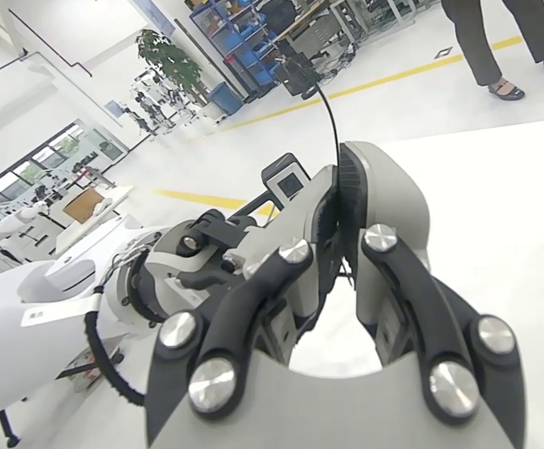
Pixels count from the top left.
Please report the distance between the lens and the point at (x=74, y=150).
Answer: 5884 mm.
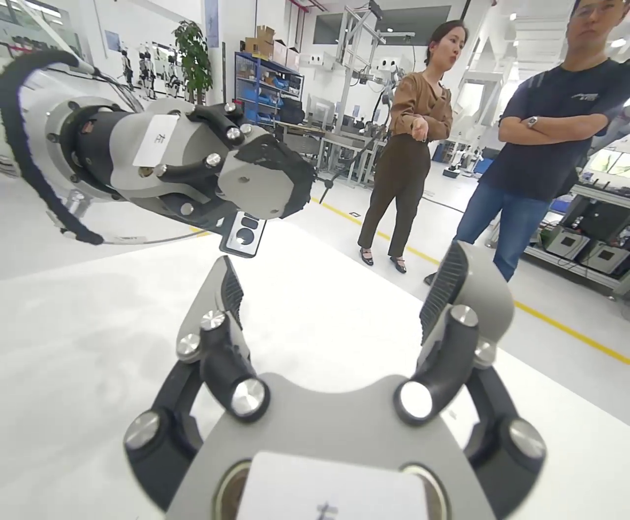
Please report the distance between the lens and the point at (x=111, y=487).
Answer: 165 mm.
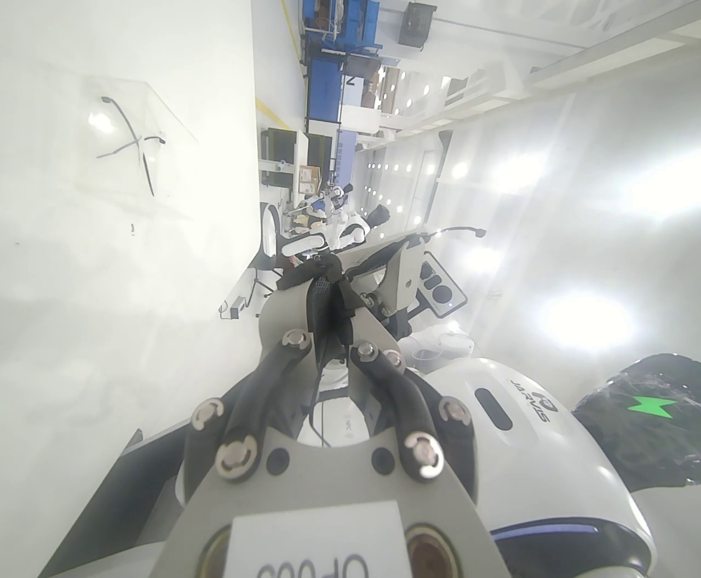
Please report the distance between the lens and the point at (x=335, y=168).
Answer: 5897 mm.
